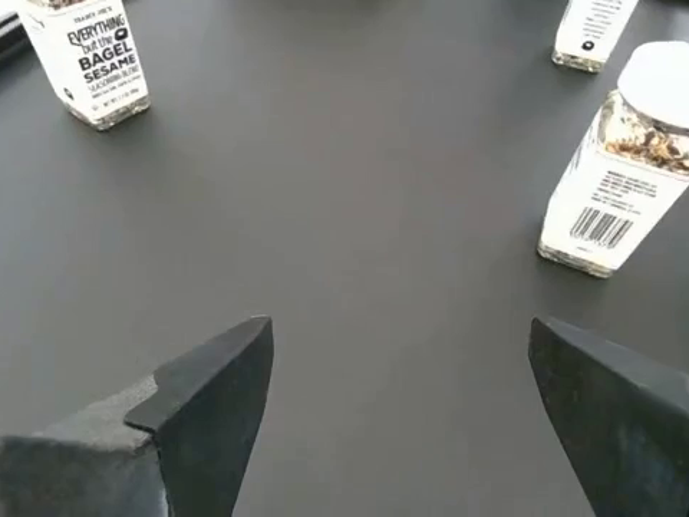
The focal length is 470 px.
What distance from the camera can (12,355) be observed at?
202 millimetres

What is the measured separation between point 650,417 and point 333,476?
0.449ft

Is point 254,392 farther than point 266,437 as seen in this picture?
No

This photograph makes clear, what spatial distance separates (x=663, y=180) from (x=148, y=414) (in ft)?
0.700

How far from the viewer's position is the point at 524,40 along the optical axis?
404 mm

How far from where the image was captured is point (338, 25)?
39.9 centimetres

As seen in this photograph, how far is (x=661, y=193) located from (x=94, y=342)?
0.257 m

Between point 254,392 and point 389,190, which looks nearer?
point 254,392

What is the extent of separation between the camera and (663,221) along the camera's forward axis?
276mm

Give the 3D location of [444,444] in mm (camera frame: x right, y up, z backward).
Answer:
(41, -76, -188)

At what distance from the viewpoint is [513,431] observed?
0.633ft

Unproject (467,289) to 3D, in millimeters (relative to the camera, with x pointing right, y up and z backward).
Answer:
(63, -16, -237)

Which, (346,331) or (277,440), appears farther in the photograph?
(346,331)

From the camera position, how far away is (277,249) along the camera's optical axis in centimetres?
24.6

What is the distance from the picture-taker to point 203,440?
2.83 inches

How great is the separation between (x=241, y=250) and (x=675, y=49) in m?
0.215

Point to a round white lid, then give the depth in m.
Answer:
(686, 84), 0.176 m

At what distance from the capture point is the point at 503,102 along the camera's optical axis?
1.124 feet
